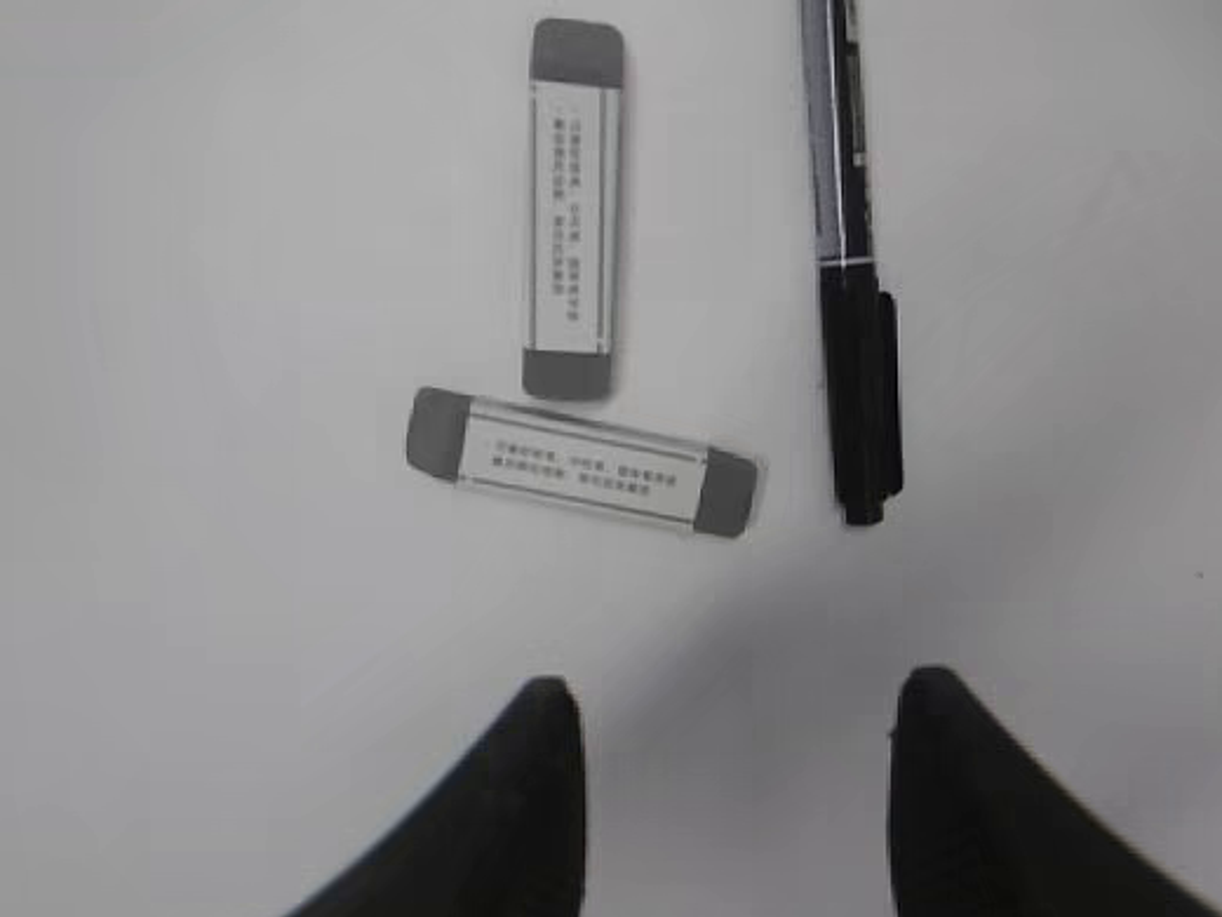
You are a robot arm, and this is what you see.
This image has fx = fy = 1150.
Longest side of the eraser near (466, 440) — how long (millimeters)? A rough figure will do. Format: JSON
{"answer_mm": 64}
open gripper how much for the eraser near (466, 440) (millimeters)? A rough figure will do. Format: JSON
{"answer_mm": 16}
